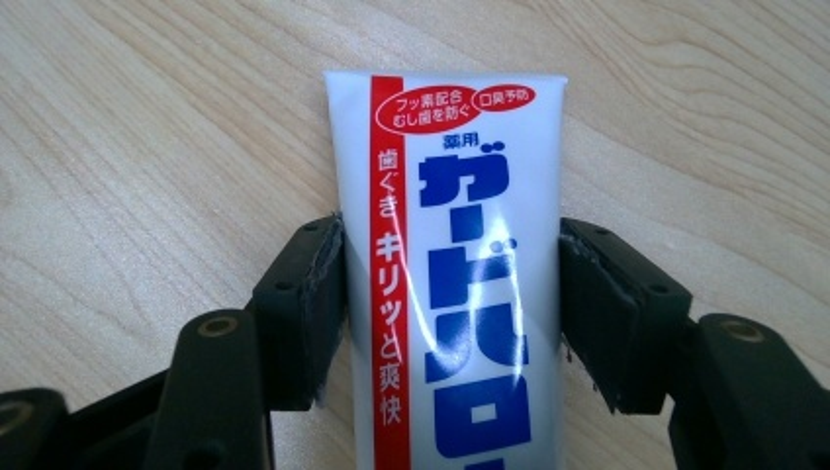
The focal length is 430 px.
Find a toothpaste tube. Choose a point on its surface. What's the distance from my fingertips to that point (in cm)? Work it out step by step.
Where the fingertips would meet: at (447, 259), depth: about 11.2 cm
Toothpaste tube: at (447, 138), depth: about 9.5 cm
Ahead = object depth - fingertip depth = 9.5 - 11.2 = -1.7 cm
Right of the fingertips: about -0.1 cm
Down from the fingertips: about -2.8 cm
Total distance = sqrt(ahead^2 + right^2 + down^2) = sqrt((-1.7)^2 + (-0.1)^2 + (-2.8)^2) = 3.3 cm
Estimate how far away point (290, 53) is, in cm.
11.5
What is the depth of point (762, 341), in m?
0.062
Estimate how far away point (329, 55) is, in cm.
11.6
